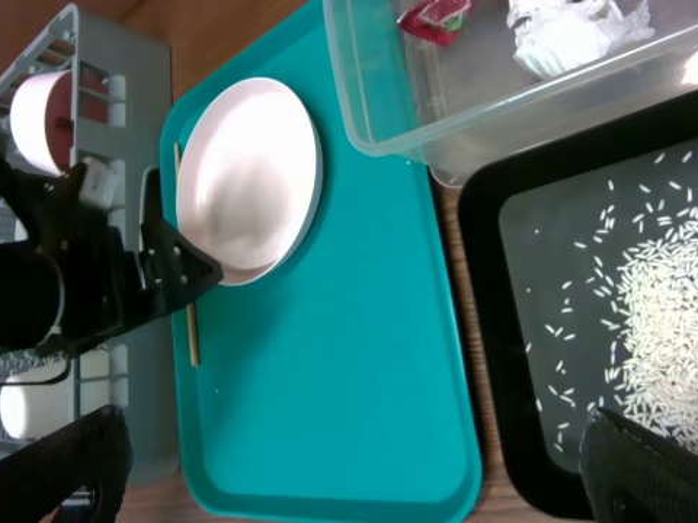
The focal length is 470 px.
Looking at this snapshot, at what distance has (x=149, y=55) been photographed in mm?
532

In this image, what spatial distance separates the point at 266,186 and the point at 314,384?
0.177 metres

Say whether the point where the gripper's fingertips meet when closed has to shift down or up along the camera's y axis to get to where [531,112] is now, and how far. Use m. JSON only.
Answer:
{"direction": "up", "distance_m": 0.100}

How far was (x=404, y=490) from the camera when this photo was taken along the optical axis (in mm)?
317

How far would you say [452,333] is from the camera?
298 mm

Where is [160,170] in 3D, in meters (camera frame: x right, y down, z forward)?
(-0.205, -0.099, 0.513)

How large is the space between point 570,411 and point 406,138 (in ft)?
0.577

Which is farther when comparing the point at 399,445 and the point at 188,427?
the point at 188,427

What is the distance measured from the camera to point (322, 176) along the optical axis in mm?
378

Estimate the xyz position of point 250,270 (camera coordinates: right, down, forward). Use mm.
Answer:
(-86, 8, 414)

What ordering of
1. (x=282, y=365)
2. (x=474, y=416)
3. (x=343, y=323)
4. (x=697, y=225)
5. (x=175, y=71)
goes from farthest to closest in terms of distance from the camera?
(x=175, y=71) → (x=282, y=365) → (x=343, y=323) → (x=474, y=416) → (x=697, y=225)

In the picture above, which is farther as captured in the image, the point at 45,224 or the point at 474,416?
the point at 45,224

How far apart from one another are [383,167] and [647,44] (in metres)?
0.206

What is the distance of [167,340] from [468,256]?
34.4 cm

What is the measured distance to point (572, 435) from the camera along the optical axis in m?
0.259

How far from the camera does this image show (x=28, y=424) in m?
0.420

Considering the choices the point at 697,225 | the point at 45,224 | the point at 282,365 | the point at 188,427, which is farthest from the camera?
the point at 188,427

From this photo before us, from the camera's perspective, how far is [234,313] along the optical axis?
44.1 cm

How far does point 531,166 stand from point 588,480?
20.3 centimetres

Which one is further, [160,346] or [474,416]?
[160,346]

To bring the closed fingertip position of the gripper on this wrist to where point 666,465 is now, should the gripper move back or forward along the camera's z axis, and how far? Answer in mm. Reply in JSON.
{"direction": "back", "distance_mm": 26}

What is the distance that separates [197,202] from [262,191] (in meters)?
0.086

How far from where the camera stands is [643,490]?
0.075 metres

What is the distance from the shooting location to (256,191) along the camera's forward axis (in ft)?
1.408

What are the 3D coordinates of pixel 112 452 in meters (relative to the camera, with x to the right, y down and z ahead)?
(-0.045, 0.036, 0.090)

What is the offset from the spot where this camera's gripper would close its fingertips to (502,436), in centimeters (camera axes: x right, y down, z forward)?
(8.4, 6.3, 16.5)

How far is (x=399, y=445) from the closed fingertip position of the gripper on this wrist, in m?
0.248
